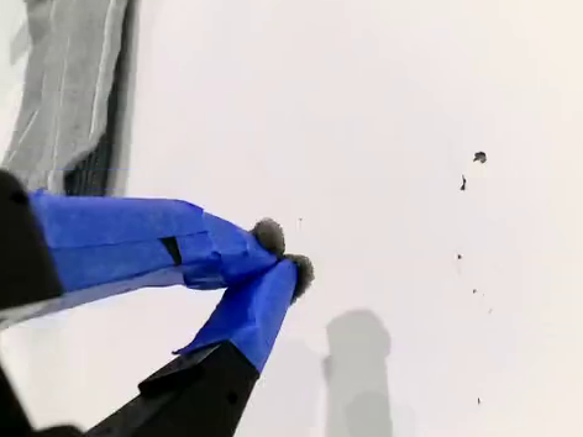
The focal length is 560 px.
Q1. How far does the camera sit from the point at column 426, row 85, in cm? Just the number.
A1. 16.0

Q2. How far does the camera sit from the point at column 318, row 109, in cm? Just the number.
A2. 18.5

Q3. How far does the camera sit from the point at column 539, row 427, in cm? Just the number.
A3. 11.8

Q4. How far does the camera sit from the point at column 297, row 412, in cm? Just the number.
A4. 16.3

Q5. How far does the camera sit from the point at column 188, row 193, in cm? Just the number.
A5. 22.1

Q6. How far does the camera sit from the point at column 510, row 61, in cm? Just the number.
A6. 14.3

